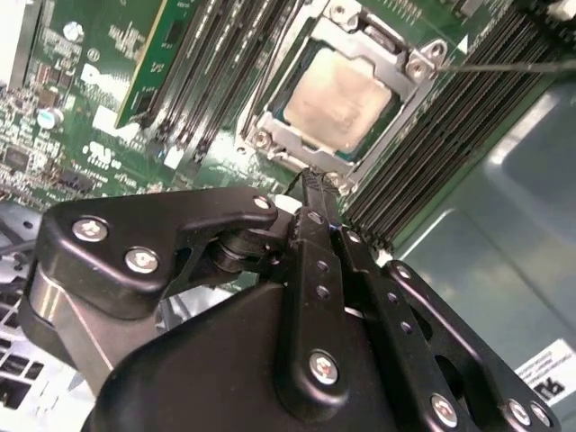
The depth of the thin metal lever at (504, 65) is 17.2 cm.
The depth of the spot at (391, 306) is 9.0 cm.
The depth of the cpu cover at (301, 151) is 18.9 cm.
The depth of the spot at (200, 305) is 26.6 cm.
The depth of the spot at (355, 388) is 6.9 cm.
The depth of the spot at (454, 75) is 17.7 cm.
